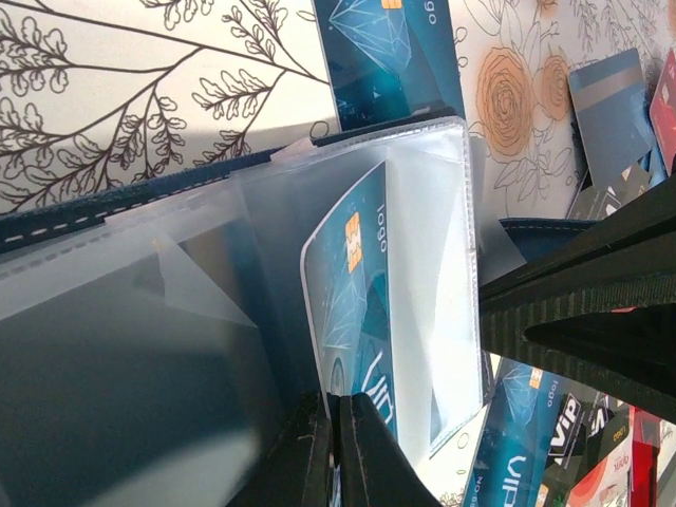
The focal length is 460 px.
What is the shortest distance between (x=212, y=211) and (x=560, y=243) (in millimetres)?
126

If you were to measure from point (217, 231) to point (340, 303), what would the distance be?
0.029 m

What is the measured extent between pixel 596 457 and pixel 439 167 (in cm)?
20.4

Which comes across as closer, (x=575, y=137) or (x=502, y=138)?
(x=502, y=138)

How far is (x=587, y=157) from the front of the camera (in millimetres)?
205

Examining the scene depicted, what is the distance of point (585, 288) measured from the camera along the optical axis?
0.125 metres

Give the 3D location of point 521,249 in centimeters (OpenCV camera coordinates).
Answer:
(6.5, -0.1, 16.3)

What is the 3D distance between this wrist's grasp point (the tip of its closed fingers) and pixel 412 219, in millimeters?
50

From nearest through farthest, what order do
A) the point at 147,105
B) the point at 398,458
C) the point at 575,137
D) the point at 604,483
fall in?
the point at 398,458 < the point at 147,105 < the point at 575,137 < the point at 604,483

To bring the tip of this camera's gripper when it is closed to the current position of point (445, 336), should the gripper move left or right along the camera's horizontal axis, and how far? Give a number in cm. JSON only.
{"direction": "right", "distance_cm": 3.1}

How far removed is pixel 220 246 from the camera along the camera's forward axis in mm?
84

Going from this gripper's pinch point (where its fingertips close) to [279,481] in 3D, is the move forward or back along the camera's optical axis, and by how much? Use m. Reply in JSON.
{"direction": "back", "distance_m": 0.037}

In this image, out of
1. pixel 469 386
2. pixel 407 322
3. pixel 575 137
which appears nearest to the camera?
pixel 407 322

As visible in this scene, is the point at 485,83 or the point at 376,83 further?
the point at 485,83

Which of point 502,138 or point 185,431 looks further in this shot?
point 502,138

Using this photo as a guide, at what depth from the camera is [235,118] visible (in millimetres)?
97

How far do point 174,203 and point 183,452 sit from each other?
0.045 meters

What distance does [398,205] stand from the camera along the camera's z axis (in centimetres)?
10.9

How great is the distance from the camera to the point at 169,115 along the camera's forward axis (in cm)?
8.8

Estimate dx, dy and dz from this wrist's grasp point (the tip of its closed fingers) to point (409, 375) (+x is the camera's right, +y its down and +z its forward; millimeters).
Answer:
(19, -2, 27)

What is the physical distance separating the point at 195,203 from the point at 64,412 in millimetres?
37

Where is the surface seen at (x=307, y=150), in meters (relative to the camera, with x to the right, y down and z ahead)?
(-0.007, -0.023, 0.101)

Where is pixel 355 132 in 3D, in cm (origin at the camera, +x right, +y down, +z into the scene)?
(0.4, -3.0, 11.4)

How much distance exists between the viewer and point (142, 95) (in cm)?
8.4

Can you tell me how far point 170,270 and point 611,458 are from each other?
27.3cm

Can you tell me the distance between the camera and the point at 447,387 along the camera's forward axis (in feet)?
0.454

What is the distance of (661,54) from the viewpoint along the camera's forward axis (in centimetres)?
27.1
